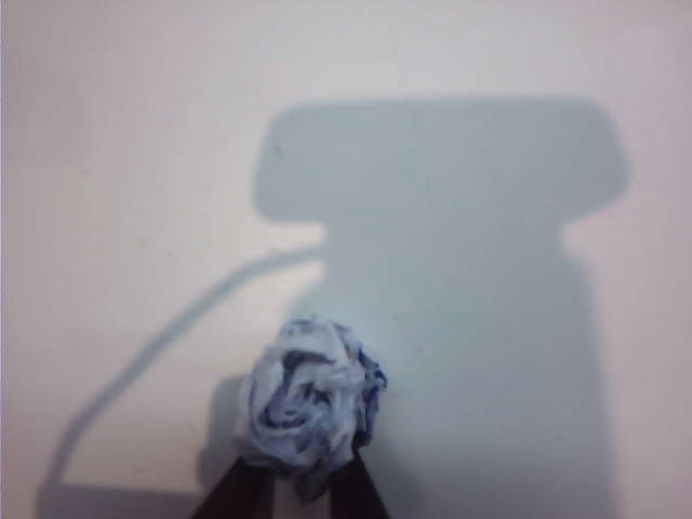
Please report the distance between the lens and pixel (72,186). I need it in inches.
About 5 inches.
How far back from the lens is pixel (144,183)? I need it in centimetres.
About 12 centimetres.
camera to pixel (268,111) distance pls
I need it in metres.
About 0.12 metres.
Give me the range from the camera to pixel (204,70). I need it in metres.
About 0.12 metres.
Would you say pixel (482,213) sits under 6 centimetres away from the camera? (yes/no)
No.
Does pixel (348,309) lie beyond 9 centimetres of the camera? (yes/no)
Yes.
